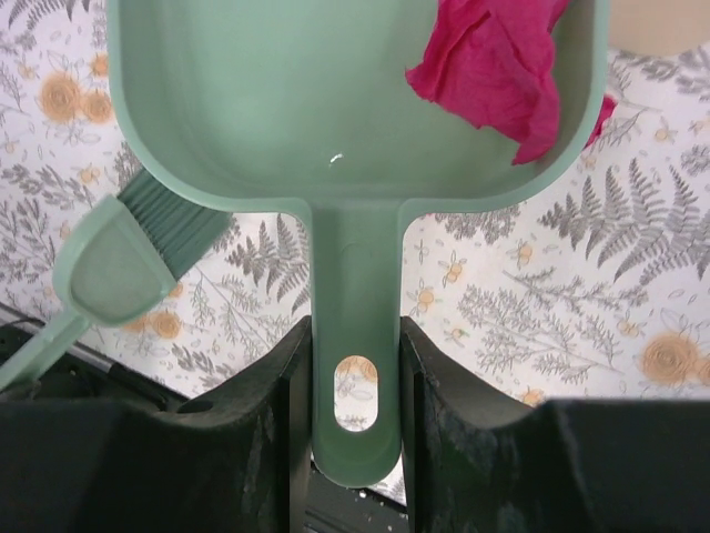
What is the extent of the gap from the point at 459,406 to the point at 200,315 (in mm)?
395

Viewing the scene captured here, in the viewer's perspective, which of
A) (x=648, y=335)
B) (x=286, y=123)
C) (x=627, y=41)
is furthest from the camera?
(x=648, y=335)

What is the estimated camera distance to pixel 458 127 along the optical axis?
0.143 meters

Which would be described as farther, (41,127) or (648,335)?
(41,127)

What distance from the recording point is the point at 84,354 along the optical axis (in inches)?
17.79

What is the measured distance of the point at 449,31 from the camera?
0.132 meters

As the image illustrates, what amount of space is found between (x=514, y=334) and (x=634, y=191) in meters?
0.154

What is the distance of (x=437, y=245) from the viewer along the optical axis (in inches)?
15.16

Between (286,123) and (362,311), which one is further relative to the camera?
(286,123)

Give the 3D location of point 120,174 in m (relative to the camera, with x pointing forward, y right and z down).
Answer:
(0.420, -0.233, -0.094)

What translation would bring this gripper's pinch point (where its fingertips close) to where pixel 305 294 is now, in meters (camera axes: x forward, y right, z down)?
(0.260, -0.049, 0.003)

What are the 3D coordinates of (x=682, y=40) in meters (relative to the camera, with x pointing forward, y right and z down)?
(0.331, 0.249, -0.177)

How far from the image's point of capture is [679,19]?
328 mm

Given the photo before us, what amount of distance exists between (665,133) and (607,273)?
120mm

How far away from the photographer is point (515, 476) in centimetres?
3.8

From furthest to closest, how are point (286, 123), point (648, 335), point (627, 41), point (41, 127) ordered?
point (41, 127) → point (648, 335) → point (627, 41) → point (286, 123)

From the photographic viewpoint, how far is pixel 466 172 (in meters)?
0.144

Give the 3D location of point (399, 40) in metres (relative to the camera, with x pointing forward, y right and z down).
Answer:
(0.138, 0.013, -0.074)

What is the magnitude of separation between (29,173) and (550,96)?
1.643 ft

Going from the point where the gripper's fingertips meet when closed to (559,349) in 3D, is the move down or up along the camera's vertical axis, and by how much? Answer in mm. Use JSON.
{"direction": "down", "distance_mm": 49}

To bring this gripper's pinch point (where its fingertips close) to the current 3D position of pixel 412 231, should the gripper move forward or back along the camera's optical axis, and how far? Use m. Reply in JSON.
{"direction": "forward", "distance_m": 0.237}

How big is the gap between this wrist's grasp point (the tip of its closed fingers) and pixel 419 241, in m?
0.248

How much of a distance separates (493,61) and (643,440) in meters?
0.125

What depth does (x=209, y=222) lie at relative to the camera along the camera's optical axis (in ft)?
0.966

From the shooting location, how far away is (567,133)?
12.0cm

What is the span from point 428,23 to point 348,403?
34.9 cm
